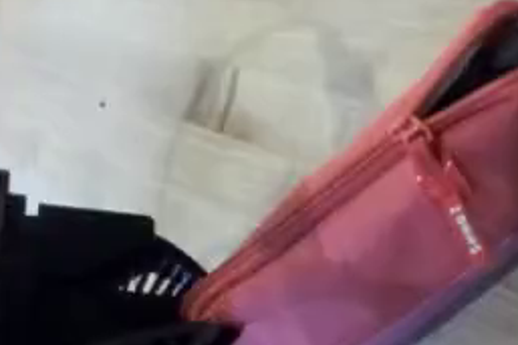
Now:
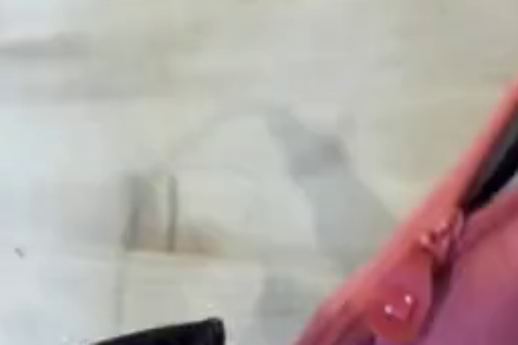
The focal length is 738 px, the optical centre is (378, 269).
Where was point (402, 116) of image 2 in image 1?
[425, 60]
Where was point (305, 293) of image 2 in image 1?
hidden
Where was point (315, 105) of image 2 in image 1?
[361, 36]
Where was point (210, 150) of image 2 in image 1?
[270, 53]
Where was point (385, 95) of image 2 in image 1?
[417, 40]
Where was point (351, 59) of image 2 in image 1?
[399, 3]
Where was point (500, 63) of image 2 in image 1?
hidden
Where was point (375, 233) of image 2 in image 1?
hidden
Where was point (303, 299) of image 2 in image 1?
hidden
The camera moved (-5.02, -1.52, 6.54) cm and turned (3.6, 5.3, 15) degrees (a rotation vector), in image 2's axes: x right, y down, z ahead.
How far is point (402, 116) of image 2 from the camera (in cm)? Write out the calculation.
Same point in image 1: (425, 60)
Lens distortion: small
Without the rotation = (425, 60) rotated by (-3.6, -5.3, -15) degrees = (308, 112)
Shift in x = 308 - 402 = -94 px
Pixels from centre = 308 - 378 = -70 px
Depth = (focal length * move right - pixels from centre * move ahead) / shift = (738 * (-5.02) - (-70) * 6.54) / (-94) = (-3704.76 - (-457.8)) / (-94) = -3246.96 / (-94) = 34.5 cm
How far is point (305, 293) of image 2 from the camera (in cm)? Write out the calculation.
Same point in image 1: hidden, so can't triangulate
Depth by eye ~ 37.3 cm
